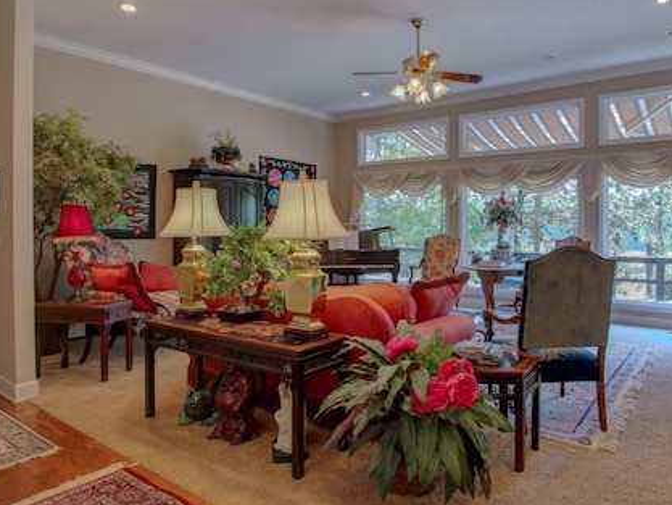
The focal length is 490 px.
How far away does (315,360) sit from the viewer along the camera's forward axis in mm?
2535

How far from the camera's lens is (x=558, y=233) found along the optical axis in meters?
6.48

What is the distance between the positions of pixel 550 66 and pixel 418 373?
5102 millimetres

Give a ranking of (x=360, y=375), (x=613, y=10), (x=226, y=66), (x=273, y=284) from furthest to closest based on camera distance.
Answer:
(x=226, y=66) > (x=613, y=10) > (x=273, y=284) > (x=360, y=375)

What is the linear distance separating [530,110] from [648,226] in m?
2.21

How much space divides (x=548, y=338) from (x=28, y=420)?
3317 millimetres

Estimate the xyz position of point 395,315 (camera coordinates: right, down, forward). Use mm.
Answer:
(373, 379, 2985)

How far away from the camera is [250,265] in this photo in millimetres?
2948

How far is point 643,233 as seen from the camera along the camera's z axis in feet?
19.1

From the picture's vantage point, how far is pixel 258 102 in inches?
293

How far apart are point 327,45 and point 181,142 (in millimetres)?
2422

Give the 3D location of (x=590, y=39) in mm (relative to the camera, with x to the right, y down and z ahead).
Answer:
(2676, -2240, 4796)

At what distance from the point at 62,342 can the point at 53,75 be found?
109 inches

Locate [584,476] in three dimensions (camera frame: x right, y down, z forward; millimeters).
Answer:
(1239, 1115, 2354)

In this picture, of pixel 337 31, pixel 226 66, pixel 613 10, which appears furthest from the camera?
pixel 226 66

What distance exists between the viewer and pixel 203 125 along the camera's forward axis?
6.80 m

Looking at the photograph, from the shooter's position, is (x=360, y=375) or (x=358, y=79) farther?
(x=358, y=79)

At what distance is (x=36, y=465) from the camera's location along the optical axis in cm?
281

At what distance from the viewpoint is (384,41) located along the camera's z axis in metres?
5.07

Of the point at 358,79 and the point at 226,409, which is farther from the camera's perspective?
the point at 358,79

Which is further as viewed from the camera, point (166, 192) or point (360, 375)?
point (166, 192)

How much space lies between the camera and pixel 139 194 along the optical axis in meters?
6.18

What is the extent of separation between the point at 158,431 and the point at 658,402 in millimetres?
3325
